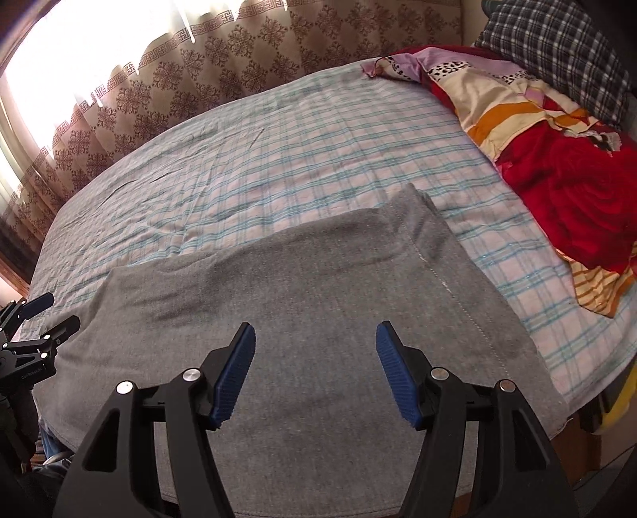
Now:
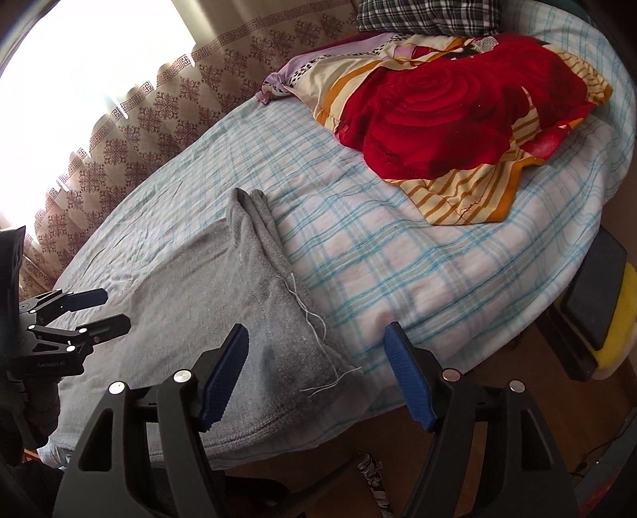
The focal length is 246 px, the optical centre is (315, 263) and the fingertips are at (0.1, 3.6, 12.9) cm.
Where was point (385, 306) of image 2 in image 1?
[565, 370]
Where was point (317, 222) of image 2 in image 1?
[504, 266]
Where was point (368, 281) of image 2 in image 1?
[552, 344]
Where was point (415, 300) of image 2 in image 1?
[578, 368]
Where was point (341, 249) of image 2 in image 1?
[534, 309]
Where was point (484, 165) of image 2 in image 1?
[616, 274]
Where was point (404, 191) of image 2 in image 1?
[570, 269]
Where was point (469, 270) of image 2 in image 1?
[600, 351]
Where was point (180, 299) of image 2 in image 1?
[324, 308]
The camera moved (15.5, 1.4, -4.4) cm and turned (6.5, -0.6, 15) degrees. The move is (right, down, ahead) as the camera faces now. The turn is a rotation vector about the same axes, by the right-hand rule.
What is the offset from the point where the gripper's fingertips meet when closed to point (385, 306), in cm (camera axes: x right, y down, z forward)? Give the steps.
Same point in image 1: (565, 370)
Lens distortion: too large to triangulate
Depth by eye ≈ 12.7 cm
Right of the camera ≈ 3.8 cm
Down from the camera ≈ 2.3 cm
From the fingertips = (right, down, depth) − fingertips = (3.8, 2.3, 12.7) − (0.1, 3.6, 12.9) = (3.7, -1.3, -0.2) cm
Would closing now pinch that exact spot? maybe
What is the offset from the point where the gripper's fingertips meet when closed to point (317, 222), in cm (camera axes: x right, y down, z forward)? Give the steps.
Same point in image 1: (504, 266)
Lens distortion: too large to triangulate
Depth by eye ≈ 20.4 cm
Right of the camera = (x − centre x) × depth / focal length = (317 − 315) × 20.4 / 246 = 0.2 cm
Down from the camera = (y − centre y) × depth / focal length = (222 − 263) × 20.4 / 246 = -3.4 cm
From the fingertips = (right, down, depth) − fingertips = (0.2, -3.4, 20.4) − (0.1, 3.6, 12.9) = (0.1, -7.0, 7.5) cm
Would closing now pinch that exact spot? no
